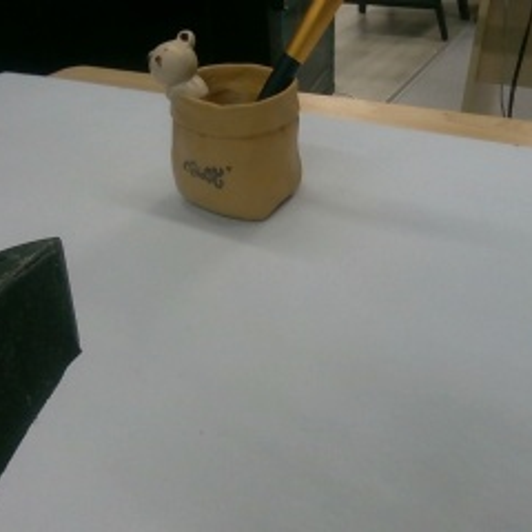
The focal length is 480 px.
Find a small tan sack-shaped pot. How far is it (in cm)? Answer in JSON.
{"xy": [236, 131], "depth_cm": 26.9}
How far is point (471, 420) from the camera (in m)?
0.187
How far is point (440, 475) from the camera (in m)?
0.171
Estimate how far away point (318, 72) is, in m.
2.138
